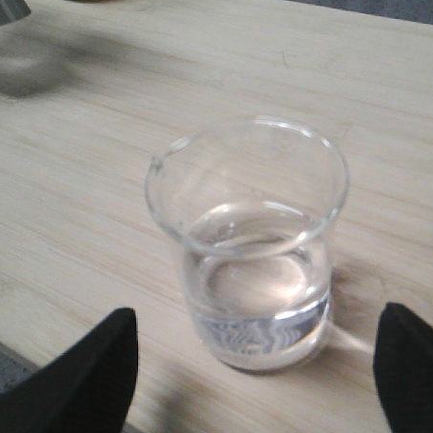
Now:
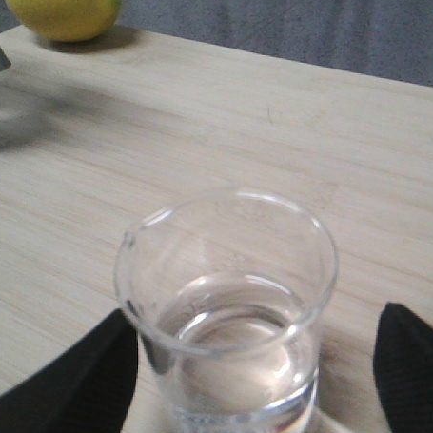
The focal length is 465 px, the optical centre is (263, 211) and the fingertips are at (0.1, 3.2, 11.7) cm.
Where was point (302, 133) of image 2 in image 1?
[316, 76]
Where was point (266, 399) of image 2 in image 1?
[284, 308]
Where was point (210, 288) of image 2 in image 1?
[232, 216]
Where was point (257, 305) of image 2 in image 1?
[273, 231]
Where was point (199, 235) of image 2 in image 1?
[221, 163]
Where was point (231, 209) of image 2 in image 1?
[249, 139]
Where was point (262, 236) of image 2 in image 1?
[278, 164]
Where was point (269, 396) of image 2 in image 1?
[284, 305]
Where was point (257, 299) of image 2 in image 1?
[273, 226]
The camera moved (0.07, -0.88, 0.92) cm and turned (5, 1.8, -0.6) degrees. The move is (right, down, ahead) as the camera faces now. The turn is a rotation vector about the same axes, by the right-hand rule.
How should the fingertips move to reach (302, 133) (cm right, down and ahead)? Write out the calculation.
In image 1: (316, 76)
Lens distortion: small
With the camera's turn undone = (316, 76) rotated by (-5, -1.8, 0.6) degrees = (301, 120)
Parallax in y = 120 - 133 = -13 px
Pixels from centre = 120 - 211 = -91 px
Depth = (focal length · move down - pixels from centre · move ahead) / parallax = (465 · (-0.88) - (-91) · 0.92) / (-13) = (-409.2 - (-83.72)) / (-13) = -325.48 / (-13) = 25.0 cm
Right of the camera = (x - centre x) · depth / focal length = (302 - 263) · 25.0 / 465 = 2.1 cm
Down from the camera = (y - centre y) · depth / focal length = (133 - 211) · 25.0 / 465 = -4.2 cm
Offset = (right, down, depth) - fingertips = (2.1, -4.2, 25.0) - (0.1, 3.2, 11.7) = (2.0, -7.4, 13.3) cm
Between the fingers? no
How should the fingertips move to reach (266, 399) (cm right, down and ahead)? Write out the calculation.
In image 1: (284, 308)
Lens distortion: small
With the camera's turn undone = (284, 308) rotated by (-5, -1.8, 0.6) degrees = (268, 351)
Parallax in y = 351 - 399 = -48 px
Pixels from centre = 351 - 211 = 140 px
Depth = (focal length · move down - pixels from centre · move ahead) / parallax = (465 · (-0.88) - 140 · 0.92) / (-48) = (-409.2 - 128.8) / (-48) = -538 / (-48) = 11.2 cm
Right of the camera = (x - centre x) · depth / focal length = (266 - 263) · 11.2 / 465 = 0.1 cm
Down from the camera = (y - centre y) · depth / focal length = (399 - 211) · 11.2 / 465 = 4.5 cm
Offset = (right, down, depth) - fingertips = (0.1, 4.5, 11.2) - (0.1, 3.2, 11.7) = (0.0, 1.3, -0.5) cm
Between the fingers? maybe
